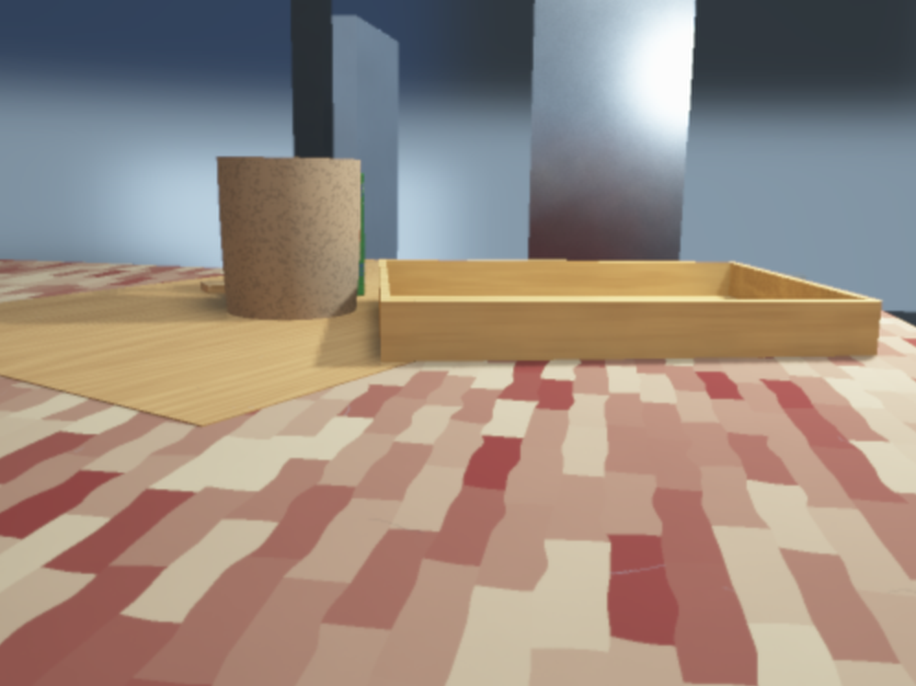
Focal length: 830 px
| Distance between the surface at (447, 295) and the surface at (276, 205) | 15.5 centimeters |
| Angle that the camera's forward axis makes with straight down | 78 degrees |
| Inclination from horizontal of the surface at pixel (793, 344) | 90 degrees |
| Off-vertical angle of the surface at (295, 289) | 3 degrees |
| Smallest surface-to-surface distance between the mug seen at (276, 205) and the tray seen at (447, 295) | 1.4 centimeters |
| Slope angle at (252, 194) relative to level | 90 degrees |
